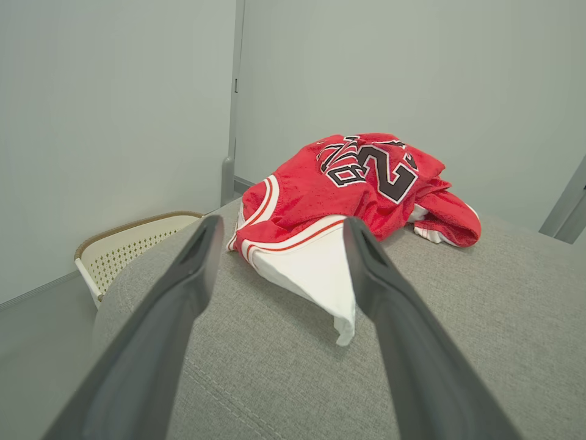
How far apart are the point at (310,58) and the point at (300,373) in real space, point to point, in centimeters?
85.5 cm.

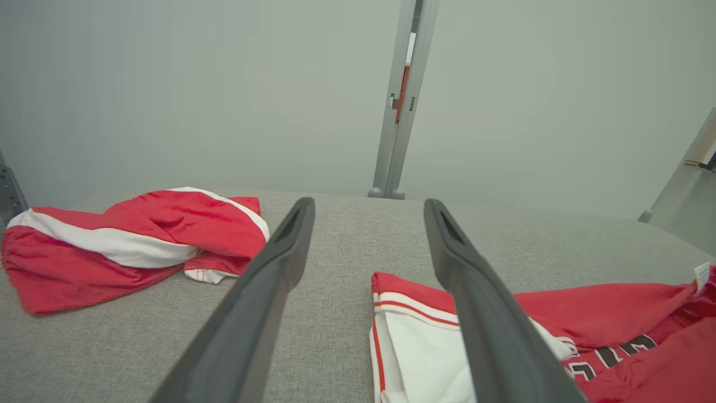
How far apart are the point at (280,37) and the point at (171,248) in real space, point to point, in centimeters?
52.6 cm.

